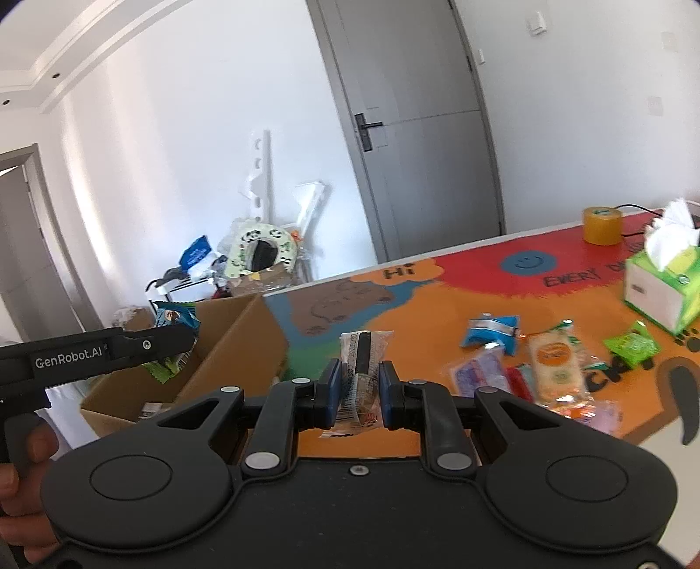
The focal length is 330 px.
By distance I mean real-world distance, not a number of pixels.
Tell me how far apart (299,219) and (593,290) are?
1689mm

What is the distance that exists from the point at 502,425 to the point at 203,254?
7.260 feet

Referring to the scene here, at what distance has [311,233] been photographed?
200.1cm

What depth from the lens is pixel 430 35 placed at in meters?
1.477

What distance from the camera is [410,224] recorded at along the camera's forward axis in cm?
198.1

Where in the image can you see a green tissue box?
(660,288)

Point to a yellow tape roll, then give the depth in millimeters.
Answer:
(603, 225), 435 millimeters

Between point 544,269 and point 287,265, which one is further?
point 287,265

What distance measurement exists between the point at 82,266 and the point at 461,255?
2.851 metres

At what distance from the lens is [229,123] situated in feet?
5.583

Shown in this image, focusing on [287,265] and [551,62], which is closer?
[551,62]

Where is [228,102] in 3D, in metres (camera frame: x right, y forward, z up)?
(-0.794, 1.644, 1.136)

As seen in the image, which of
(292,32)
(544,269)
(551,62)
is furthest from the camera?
(292,32)

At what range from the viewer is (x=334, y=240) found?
6.639 feet

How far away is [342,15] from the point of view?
1.427 metres

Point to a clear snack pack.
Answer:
(362, 376)

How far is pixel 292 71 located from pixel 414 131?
31.80 inches

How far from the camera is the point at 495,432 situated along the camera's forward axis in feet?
0.224

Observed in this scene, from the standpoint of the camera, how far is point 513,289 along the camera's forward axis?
16.31 inches

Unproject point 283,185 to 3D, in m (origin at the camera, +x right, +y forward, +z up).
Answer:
(-0.452, 1.872, 0.622)

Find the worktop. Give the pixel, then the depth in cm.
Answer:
[437,315], 41.1 cm
